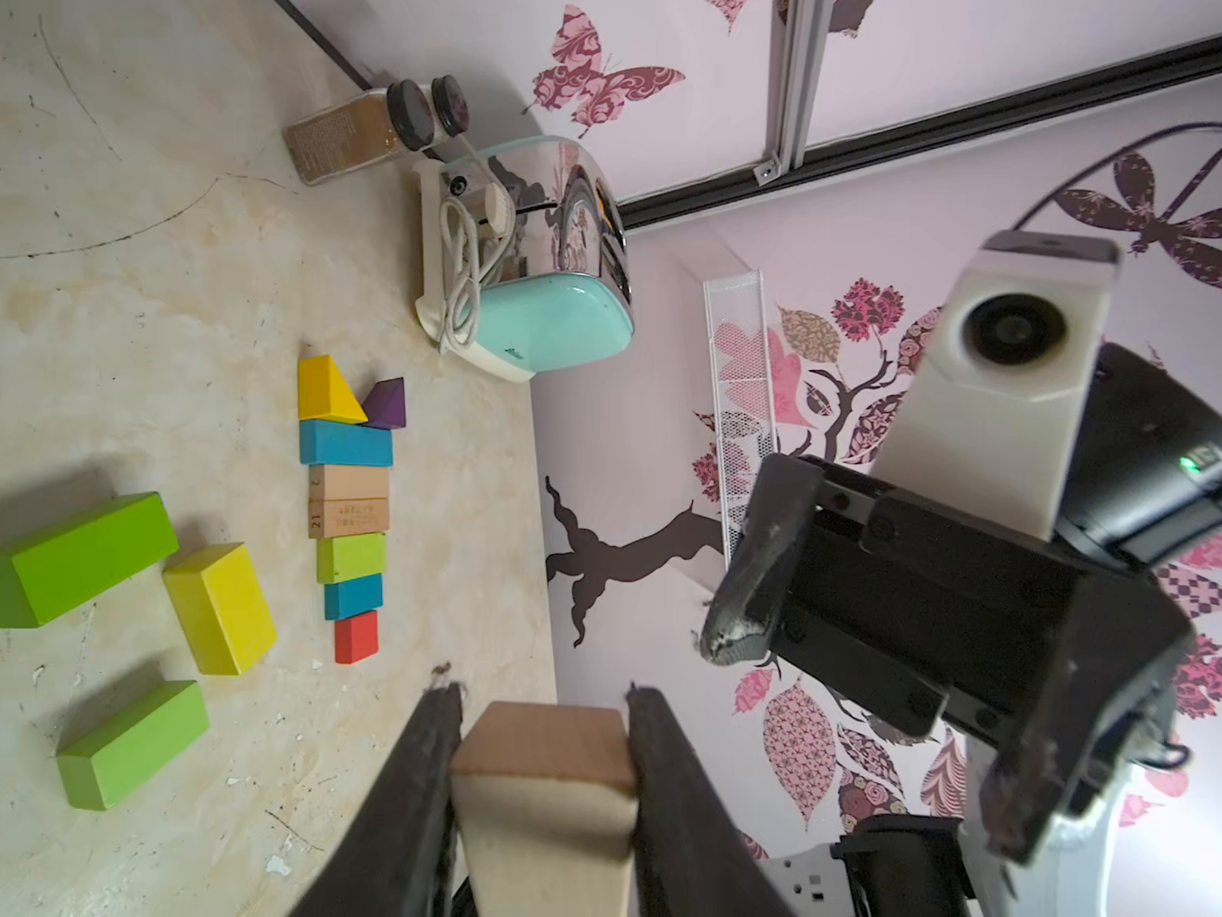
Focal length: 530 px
Input: Width across the light green block at column 116, row 759, please. Report lengths in cm.
Output: 3.1
Input: So how far away from us is the light green block at column 116, row 759 in this picture (cm)?
Output: 23.0
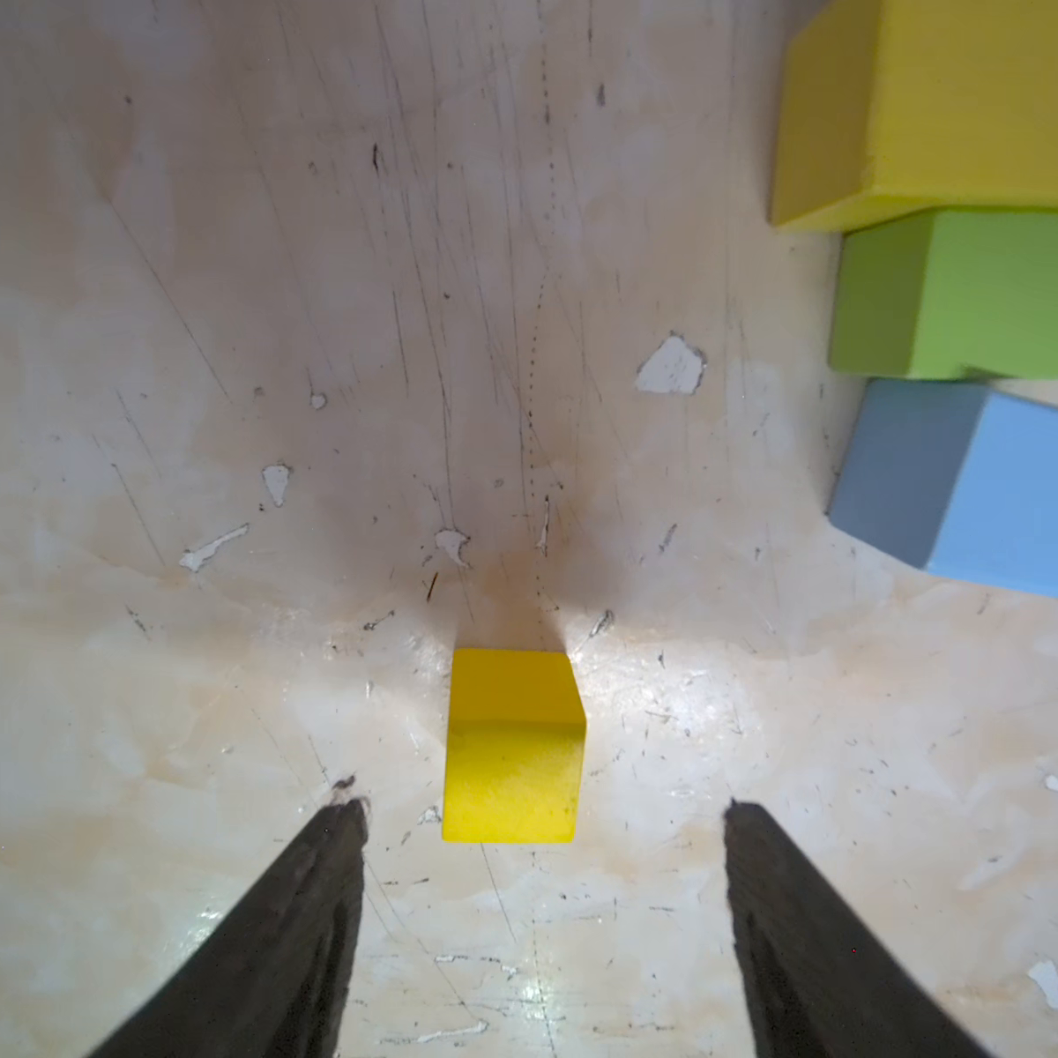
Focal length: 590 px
Input: Width across the yellow rectangular wooden block at column 517, row 714, please. Report lengths in cm.
Output: 2.4
Input: So how far away from us is the yellow rectangular wooden block at column 517, row 714 in this picture (cm)?
Output: 10.7
